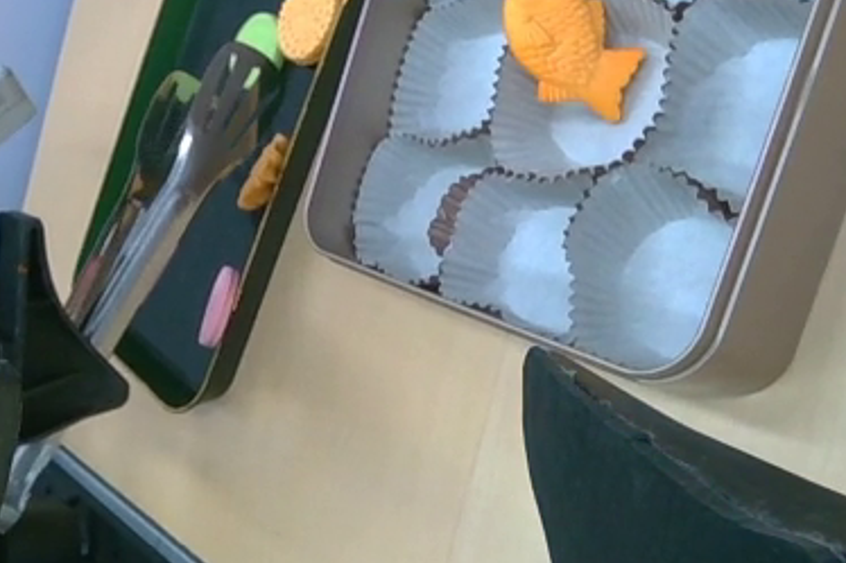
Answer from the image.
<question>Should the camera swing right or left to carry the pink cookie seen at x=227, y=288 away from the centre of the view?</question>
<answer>right</answer>
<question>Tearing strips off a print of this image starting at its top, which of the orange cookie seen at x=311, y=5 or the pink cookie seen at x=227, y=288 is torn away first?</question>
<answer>the orange cookie</answer>
